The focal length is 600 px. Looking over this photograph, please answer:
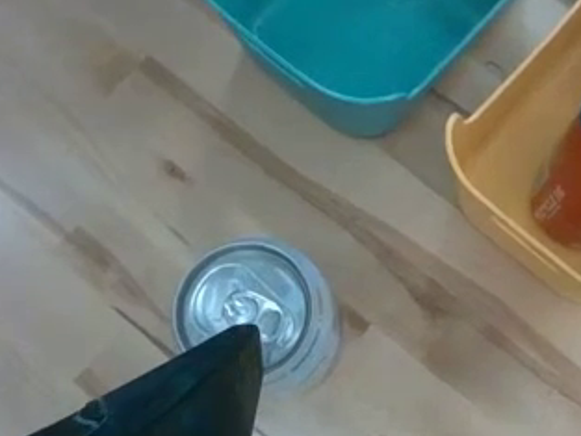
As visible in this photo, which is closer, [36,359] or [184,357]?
[184,357]

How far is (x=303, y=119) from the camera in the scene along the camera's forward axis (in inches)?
15.46

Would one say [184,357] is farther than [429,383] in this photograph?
No

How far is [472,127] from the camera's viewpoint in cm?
32.3

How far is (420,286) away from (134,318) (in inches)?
6.59

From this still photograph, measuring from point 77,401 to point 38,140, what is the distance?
16.3 centimetres

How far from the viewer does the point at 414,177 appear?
1.221 ft

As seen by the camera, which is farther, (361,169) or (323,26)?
(323,26)

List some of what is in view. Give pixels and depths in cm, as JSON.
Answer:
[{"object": "orange bin", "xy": [524, 164], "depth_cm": 36.2}]

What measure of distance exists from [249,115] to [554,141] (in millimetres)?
193

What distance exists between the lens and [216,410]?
0.288 feet

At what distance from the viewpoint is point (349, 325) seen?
0.352 meters

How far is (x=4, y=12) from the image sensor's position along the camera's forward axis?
441 millimetres

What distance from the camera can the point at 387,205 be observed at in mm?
370

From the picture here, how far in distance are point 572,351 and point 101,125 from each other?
32.0cm

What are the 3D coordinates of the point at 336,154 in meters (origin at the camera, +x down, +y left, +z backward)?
(-0.039, -0.030, -0.383)

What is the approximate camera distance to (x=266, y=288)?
0.243 metres

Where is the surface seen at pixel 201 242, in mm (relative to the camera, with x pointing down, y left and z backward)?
(15, 51, -379)
